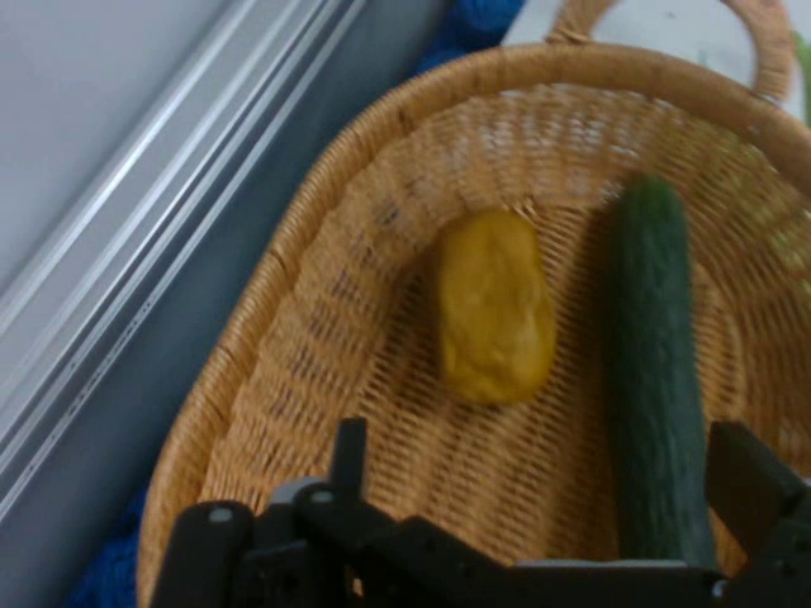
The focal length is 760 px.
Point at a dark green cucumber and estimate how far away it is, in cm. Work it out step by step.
Pixel: (657, 366)
Opposite edges: (606, 378), (696, 370)
Size in pixels = sqrt((696 - 606)^2 + (378 - 370)^2) = 90 px
Real size: about 3.8 cm
Depth = focal length * real size / size in pixels = 760 * 3.8 / 90 = 32.1 cm
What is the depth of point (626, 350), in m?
0.342
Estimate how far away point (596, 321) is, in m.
0.380
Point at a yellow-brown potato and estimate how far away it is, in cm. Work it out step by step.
Pixel: (494, 323)
Opposite edges: (489, 208), (501, 404)
Size in pixels = sqrt((501 - 489)^2 + (404 - 208)^2) = 196 px
Real size: about 8.9 cm
Depth = focal length * real size / size in pixels = 760 * 8.9 / 196 = 34.5 cm
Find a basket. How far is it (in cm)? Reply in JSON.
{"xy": [380, 145], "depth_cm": 35.9}
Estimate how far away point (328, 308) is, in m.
0.364
